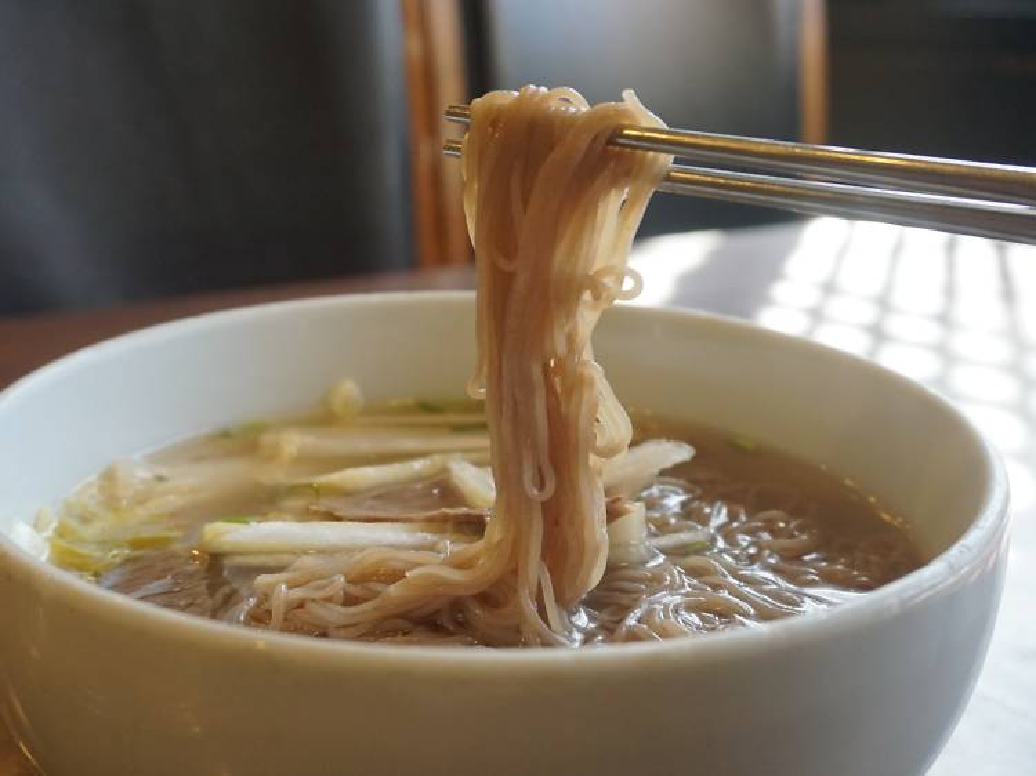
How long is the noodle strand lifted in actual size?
10.0 cm
